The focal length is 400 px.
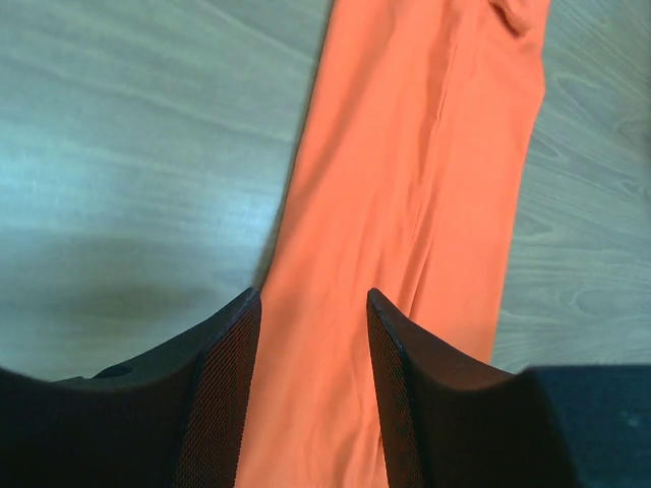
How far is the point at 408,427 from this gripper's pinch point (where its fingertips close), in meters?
0.079

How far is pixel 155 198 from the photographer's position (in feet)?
0.630

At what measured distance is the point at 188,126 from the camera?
0.655 feet

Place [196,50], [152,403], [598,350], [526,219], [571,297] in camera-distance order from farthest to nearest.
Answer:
[598,350], [571,297], [526,219], [196,50], [152,403]

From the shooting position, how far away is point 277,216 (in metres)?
0.227

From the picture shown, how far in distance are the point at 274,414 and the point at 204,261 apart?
0.097m

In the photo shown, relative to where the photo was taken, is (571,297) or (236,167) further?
(571,297)

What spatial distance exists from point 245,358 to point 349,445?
165 millimetres

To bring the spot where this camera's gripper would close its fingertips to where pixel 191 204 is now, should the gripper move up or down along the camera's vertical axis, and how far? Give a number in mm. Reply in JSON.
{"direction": "up", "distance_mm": 41}

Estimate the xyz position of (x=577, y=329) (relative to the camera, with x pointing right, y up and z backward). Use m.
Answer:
(0.261, -0.085, -0.413)

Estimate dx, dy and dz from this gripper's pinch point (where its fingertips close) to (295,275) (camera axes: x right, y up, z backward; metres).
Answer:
(-0.013, 0.004, -0.083)

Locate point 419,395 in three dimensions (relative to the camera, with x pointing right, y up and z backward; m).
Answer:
(0.015, -0.025, -0.066)

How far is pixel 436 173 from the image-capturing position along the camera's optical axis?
29.3 cm

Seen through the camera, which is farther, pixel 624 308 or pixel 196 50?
pixel 624 308

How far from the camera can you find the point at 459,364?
0.263 feet

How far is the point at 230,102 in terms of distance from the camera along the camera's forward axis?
0.692 ft

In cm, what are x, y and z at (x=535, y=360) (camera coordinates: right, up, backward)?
(19.5, -10.5, -37.2)

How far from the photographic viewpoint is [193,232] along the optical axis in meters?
0.202

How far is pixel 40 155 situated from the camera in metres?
0.167

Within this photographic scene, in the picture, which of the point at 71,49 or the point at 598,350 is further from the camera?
the point at 598,350

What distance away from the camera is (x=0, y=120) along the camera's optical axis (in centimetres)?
16.0

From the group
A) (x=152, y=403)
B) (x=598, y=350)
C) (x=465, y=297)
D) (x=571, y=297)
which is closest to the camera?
(x=152, y=403)

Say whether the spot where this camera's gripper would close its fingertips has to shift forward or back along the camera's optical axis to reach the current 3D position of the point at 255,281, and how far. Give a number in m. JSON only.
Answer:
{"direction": "forward", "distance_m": 0.072}

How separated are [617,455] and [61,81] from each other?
216mm

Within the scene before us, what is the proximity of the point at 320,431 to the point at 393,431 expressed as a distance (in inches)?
6.62

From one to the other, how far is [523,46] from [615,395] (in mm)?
391
